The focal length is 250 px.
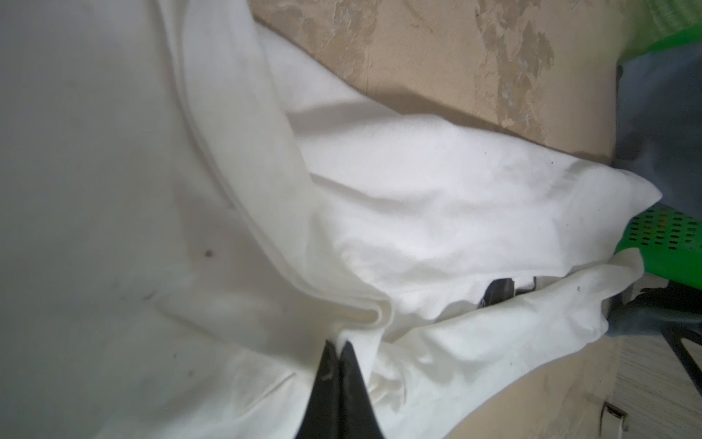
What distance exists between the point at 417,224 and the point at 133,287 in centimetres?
13.6

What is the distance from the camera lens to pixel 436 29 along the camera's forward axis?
0.529ft

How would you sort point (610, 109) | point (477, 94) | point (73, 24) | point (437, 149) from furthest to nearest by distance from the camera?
point (610, 109)
point (477, 94)
point (437, 149)
point (73, 24)

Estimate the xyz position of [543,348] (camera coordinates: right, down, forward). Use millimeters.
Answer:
(222, 137, 263)

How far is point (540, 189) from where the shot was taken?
214 millimetres

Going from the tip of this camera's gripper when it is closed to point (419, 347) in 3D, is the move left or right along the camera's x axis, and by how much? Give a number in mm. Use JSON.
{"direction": "right", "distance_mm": 54}

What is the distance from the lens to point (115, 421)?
0.296 ft

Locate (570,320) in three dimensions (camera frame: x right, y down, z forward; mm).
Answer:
(265, 115, 278)

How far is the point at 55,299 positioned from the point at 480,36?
272mm

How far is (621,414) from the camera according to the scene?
0.43 m

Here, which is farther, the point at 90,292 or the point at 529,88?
the point at 529,88

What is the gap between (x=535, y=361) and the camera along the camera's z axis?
0.26 meters

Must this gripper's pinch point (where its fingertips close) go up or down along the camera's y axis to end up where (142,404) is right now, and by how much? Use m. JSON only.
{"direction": "down", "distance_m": 0.018}

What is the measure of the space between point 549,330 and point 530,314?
0.07 metres

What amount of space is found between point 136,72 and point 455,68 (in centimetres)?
18.4

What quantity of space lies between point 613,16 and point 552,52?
16.8 cm

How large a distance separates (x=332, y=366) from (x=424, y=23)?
18.6cm

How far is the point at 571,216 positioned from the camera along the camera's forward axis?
0.859 ft

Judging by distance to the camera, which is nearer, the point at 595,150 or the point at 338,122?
the point at 338,122

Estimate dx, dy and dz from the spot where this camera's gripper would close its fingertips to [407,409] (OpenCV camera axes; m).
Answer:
(0.044, 0.063, 0.058)

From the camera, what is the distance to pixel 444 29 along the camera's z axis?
16.5cm

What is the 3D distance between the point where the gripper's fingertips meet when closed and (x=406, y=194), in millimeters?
85

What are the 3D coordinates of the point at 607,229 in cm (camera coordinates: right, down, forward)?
(33.3, 1.9, 30.3)

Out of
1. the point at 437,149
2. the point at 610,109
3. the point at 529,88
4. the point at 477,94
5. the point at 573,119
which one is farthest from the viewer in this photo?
the point at 610,109

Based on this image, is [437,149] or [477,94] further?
[477,94]

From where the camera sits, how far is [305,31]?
4.70 inches

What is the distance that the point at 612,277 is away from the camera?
0.29 meters
